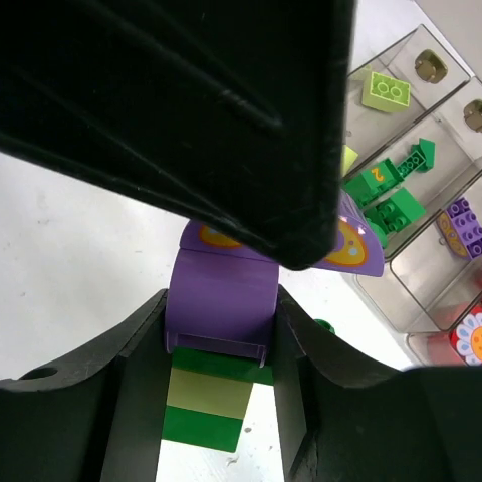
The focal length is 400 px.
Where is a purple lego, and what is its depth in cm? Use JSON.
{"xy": [460, 228], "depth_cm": 41.2}
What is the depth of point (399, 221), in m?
0.371
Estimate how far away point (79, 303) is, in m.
0.335
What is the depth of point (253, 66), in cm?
6.0
